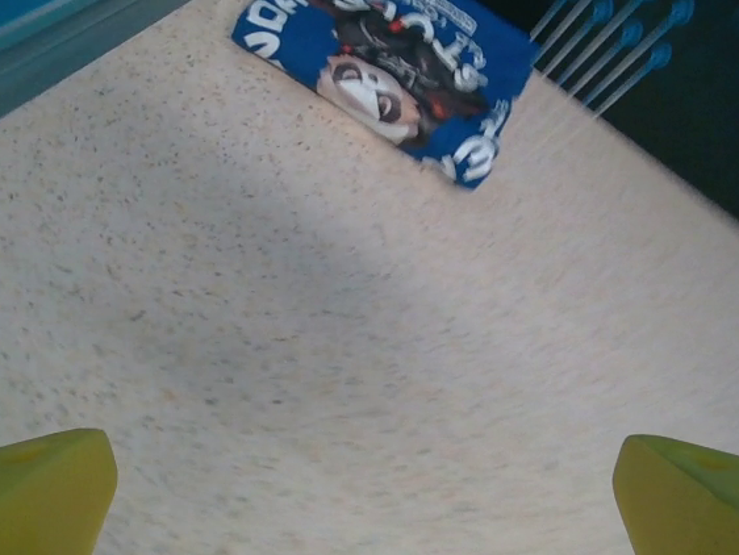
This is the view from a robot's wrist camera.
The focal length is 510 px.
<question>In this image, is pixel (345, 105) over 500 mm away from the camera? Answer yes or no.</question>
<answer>no</answer>
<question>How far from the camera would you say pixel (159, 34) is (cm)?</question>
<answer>Around 35.6 cm.</answer>
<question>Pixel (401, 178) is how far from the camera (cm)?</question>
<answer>About 39.4 cm.</answer>
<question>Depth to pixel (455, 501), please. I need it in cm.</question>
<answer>Around 29.5 cm.</answer>
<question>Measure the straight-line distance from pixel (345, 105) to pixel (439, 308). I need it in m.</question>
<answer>Straight line: 0.168 m.</answer>
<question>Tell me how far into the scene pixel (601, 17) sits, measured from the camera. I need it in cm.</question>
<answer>It's about 50.2 cm away.</answer>
